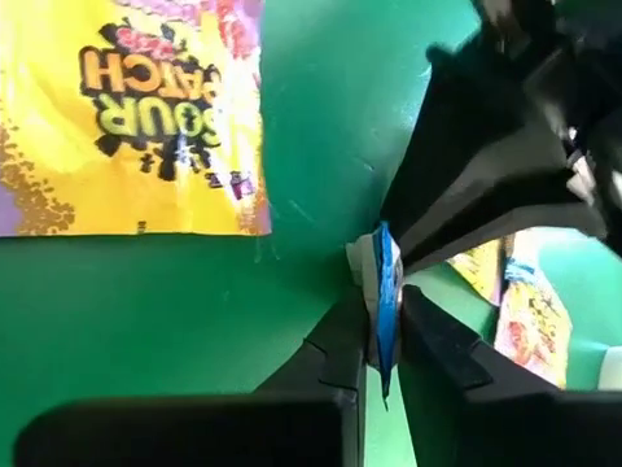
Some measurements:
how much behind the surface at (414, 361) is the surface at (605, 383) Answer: Around 0.235 m.
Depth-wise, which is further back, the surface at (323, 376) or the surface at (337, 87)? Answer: The surface at (337, 87).
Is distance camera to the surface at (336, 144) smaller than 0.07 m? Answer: No.
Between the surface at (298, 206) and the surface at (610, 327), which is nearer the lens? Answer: The surface at (298, 206).
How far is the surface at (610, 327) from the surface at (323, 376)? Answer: Around 0.401 m.
